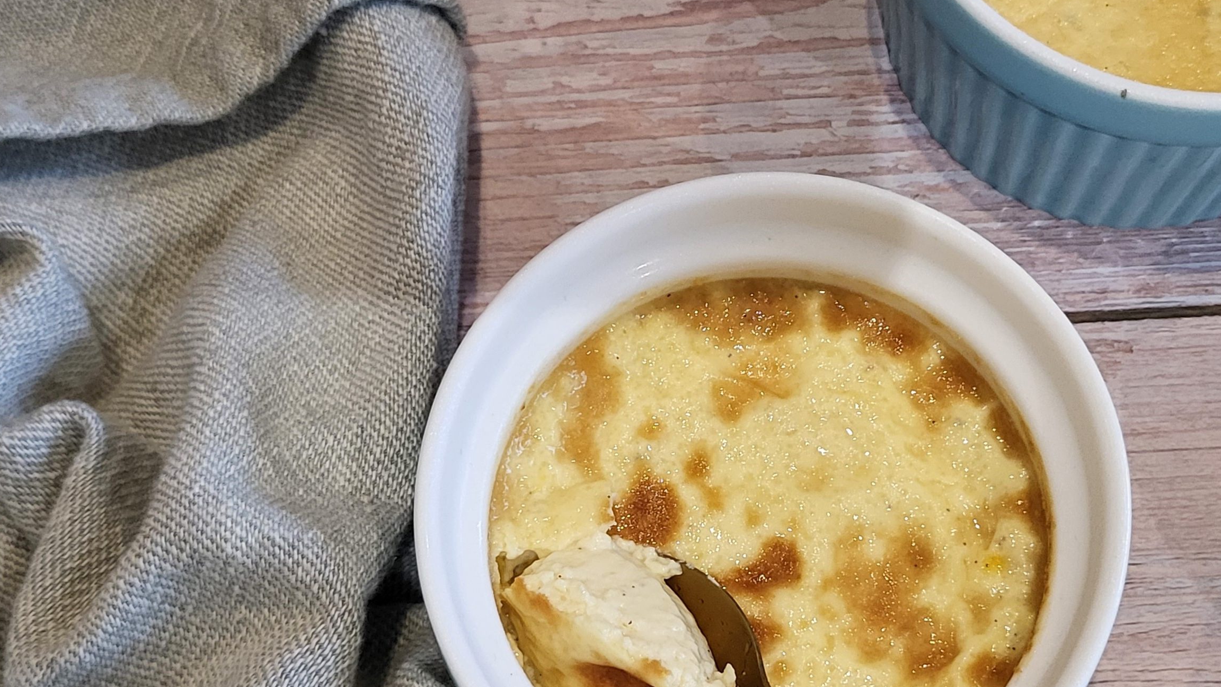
the white ramekin at [824, 252] depth value:
22.6 cm.
